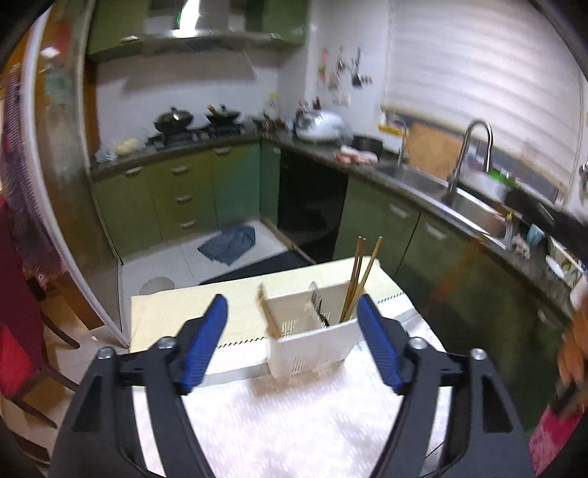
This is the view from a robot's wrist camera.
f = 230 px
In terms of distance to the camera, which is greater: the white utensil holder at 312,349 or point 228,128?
point 228,128
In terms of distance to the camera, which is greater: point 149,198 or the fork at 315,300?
point 149,198
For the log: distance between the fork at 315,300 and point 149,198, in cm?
152.2
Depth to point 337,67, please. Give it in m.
1.397
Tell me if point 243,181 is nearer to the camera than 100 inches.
yep
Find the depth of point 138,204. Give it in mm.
1316
